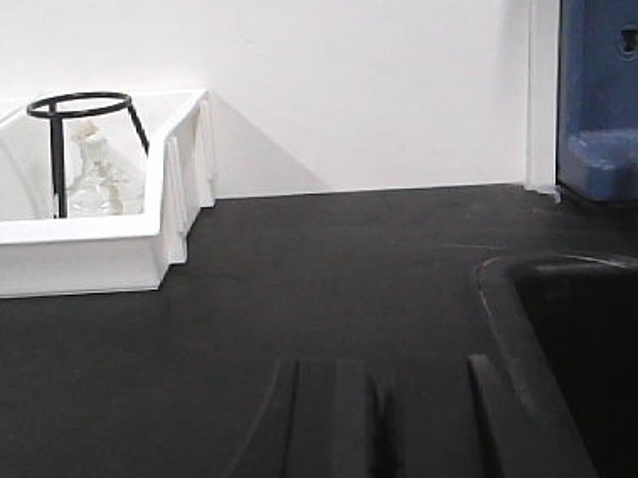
Could you estimate how far the spot at pixel (260,61) is from the camera? No need to be exact.
79 centimetres
depth from camera for the spot at pixel (391,418)
No need to be exact.
10 centimetres
Is the spot at pixel (93,470) more than 19 centimetres from where the picture was taken? Reply YES or NO.
YES
Estimate the distance between the camera and the spot at pixel (388,191). No need to be exact.
82 centimetres
Is the spot at pixel (268,185) less than 40 centimetres from the camera? Reply YES or NO.
NO
The spot at pixel (260,61) is how far from the spot at pixel (388,191)? No need to be exact.
18 centimetres
How far off is the spot at pixel (39,234) from the spot at pixel (93,470)? No need to be exact.
22 centimetres
